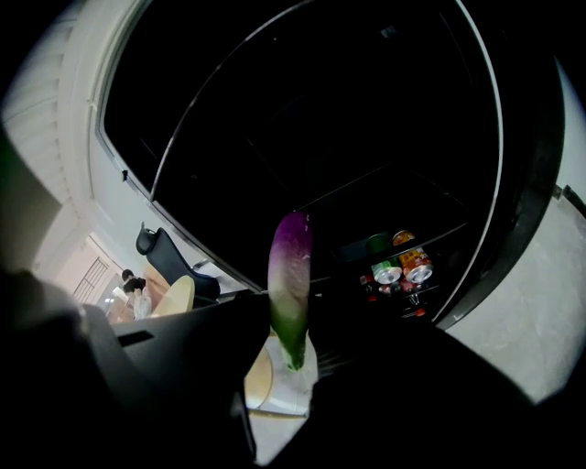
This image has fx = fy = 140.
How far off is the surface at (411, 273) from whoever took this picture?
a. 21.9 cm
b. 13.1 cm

a.

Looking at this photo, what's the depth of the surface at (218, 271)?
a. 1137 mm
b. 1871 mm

a.

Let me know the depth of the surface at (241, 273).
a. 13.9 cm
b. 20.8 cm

b.

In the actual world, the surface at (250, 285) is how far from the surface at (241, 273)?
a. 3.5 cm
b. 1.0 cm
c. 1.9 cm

a.

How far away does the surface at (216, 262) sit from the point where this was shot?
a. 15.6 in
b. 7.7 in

b.

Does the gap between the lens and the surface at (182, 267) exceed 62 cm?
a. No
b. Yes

b.

